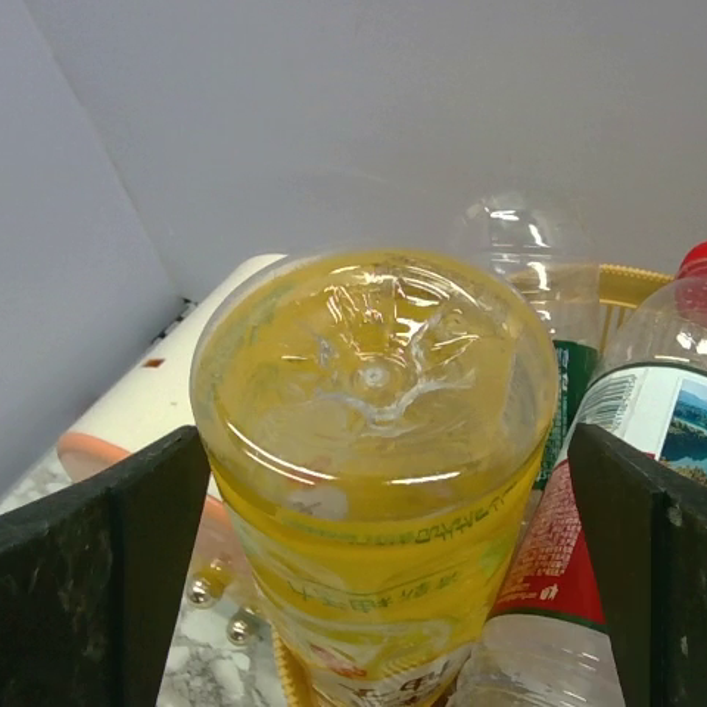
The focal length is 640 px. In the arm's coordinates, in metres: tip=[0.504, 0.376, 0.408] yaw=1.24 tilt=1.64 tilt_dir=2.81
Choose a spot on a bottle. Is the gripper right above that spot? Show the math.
Bottle: at (373, 391)
Spot straight below the gripper: (386, 436)
Gap right in the image ≈ 0.002 m
Gap up in the image ≈ -0.012 m (as if seen from straight overhead; perspective puts the point's pixel above the landing spot)
Image right, in the arm's axes = (cos(yaw), sin(yaw)) = (cos(1.24), sin(1.24)) = (0.325, 0.946)
Image up, in the arm's axes = (-sin(yaw), cos(yaw)) = (-0.946, 0.325)
Move = gap right · image right + gap up · image up = 0.002 · (0.325, 0.946) + (-0.012) · (-0.946, 0.325) = (0.012, -0.002) m
Goal = tip + move = (0.504, 0.376) + (0.012, -0.002) = (0.516, 0.374) m
Length of the move = √(0.012² + (-0.002)²) = 0.012 m
Lined up (within 0.02 m)? 0.012 < 0.02, so yes
